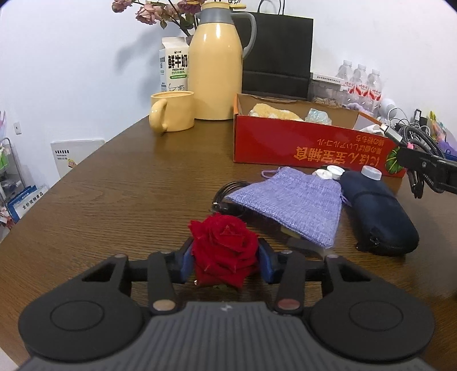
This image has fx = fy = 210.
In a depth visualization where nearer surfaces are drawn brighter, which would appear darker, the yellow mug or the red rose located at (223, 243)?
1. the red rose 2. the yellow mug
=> 2
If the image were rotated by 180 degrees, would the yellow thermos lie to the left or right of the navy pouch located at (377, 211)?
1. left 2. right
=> 2
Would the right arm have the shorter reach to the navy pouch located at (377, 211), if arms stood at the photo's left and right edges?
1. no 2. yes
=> 2
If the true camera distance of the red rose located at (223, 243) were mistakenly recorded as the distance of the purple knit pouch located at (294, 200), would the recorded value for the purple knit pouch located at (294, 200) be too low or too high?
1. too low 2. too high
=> 1
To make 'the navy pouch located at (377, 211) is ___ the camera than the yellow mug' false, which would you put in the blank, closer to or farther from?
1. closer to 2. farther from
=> 2
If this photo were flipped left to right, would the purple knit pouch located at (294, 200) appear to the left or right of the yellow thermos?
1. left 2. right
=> 1
